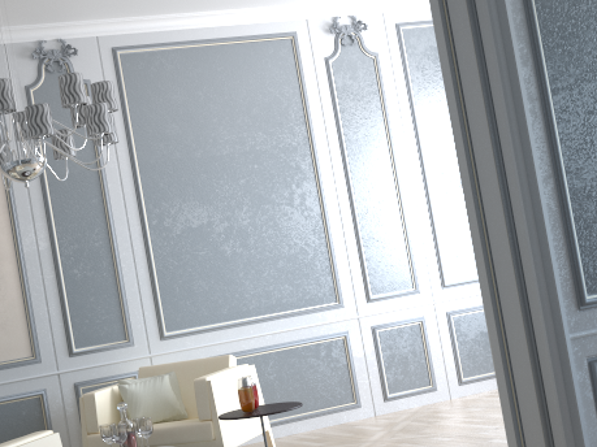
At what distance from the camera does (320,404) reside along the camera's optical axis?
747cm

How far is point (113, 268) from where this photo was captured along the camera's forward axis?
6952 mm

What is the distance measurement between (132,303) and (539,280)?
3633 millimetres

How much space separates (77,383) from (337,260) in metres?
1.93

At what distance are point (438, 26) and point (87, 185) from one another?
3.36m

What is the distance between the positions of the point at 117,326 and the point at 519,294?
11.7 ft

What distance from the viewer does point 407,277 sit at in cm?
786

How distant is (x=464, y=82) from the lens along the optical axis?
4019 millimetres

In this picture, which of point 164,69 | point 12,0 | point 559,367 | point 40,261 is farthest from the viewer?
point 164,69

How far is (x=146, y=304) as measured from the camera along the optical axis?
702 cm

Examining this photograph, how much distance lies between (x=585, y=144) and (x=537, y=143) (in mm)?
192

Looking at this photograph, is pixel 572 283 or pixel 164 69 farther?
pixel 164 69

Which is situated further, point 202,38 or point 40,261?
point 202,38

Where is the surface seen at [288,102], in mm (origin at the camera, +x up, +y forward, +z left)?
(795, 7614, 73)

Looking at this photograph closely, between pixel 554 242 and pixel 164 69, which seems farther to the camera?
pixel 164 69

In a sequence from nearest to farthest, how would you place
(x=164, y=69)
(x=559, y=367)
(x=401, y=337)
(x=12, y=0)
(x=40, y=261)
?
1. (x=559, y=367)
2. (x=12, y=0)
3. (x=40, y=261)
4. (x=164, y=69)
5. (x=401, y=337)

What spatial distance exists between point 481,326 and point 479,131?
427cm

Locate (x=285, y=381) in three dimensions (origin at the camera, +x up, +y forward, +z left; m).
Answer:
(-1.01, 7.38, 0.08)

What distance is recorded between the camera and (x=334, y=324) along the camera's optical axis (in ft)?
24.9

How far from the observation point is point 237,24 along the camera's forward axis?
24.6ft

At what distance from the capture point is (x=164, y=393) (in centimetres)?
636

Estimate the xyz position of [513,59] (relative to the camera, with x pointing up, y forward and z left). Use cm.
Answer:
(53, 386, -69)

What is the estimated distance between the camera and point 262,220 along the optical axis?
293 inches
